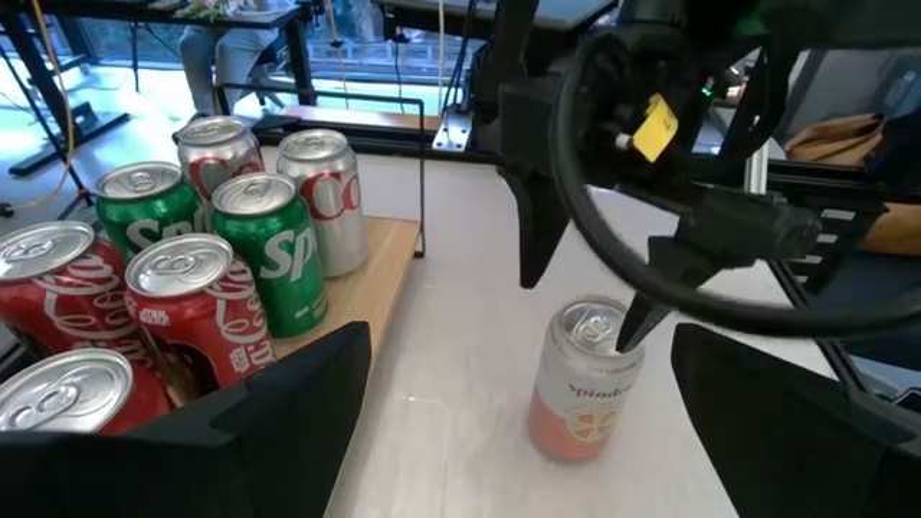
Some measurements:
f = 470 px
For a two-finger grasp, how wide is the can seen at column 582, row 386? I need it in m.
0.062 m
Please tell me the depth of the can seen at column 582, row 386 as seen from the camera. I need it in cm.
29.4 cm
